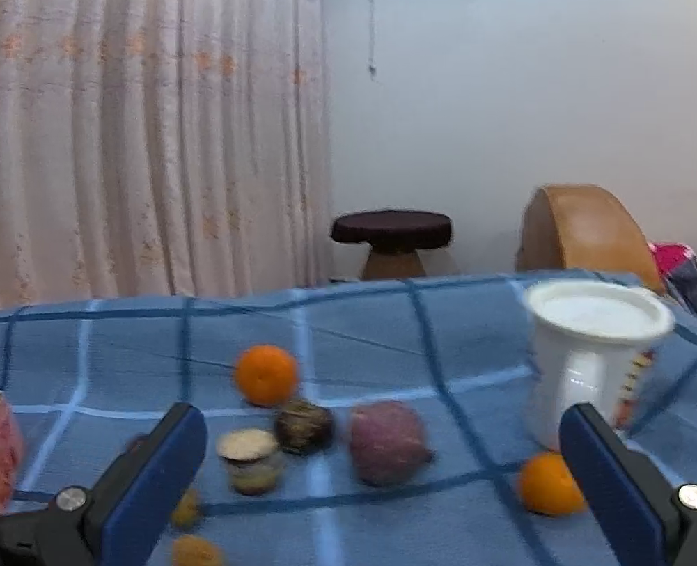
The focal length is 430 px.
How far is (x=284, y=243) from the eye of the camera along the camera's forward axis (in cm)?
226.8

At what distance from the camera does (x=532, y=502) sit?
0.195 metres

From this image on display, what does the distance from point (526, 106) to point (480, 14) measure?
61.4cm

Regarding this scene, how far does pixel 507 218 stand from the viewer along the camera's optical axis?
235.8cm

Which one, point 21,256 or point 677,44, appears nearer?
point 21,256

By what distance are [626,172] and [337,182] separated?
1.755 m

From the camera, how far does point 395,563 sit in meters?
0.176

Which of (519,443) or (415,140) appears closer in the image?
(519,443)

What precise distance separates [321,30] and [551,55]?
4.456 feet

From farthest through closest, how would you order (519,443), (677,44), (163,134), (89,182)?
(677,44), (163,134), (89,182), (519,443)

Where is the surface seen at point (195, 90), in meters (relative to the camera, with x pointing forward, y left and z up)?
(1.517, 0.627, 0.771)

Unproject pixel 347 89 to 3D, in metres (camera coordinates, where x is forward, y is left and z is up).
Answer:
(2.450, 0.019, 1.195)

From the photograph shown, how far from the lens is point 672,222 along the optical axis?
6.268 ft

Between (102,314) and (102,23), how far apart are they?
1.249 m

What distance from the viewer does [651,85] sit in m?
1.750

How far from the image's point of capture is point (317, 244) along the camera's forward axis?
8.432ft

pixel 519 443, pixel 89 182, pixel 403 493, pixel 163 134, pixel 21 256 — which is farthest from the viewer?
pixel 163 134

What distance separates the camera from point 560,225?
116.0cm

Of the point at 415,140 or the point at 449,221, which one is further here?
the point at 415,140

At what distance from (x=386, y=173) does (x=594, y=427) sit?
100.83 inches

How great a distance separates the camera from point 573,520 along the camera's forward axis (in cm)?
18.5

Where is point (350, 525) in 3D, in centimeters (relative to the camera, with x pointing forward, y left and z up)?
(20.4, 0.1, -13.0)

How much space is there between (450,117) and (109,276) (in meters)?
1.966
